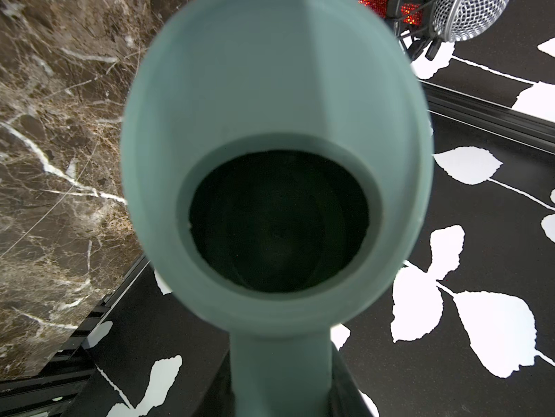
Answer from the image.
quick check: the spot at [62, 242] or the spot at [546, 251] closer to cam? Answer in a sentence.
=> Between the spot at [546, 251] and the spot at [62, 242], the nearer to the camera turns out to be the spot at [62, 242].
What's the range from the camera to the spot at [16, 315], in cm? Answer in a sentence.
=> From where the picture was taken, the spot at [16, 315] is about 24.9 cm away.
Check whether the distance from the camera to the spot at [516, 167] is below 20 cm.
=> nope
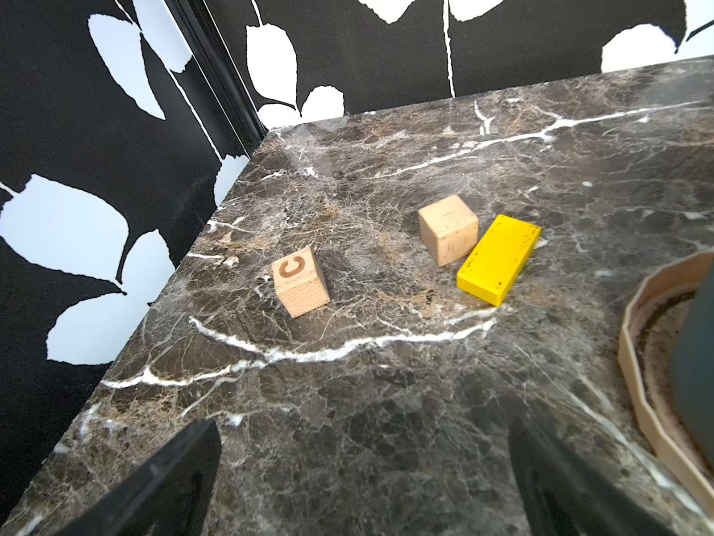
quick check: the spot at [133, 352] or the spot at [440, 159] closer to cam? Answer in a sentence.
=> Between the spot at [440, 159] and the spot at [133, 352], the nearer to the camera turns out to be the spot at [133, 352].
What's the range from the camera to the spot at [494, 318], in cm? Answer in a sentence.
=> From where the picture was taken, the spot at [494, 318] is about 17.9 cm away.
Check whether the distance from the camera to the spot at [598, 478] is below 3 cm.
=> nope
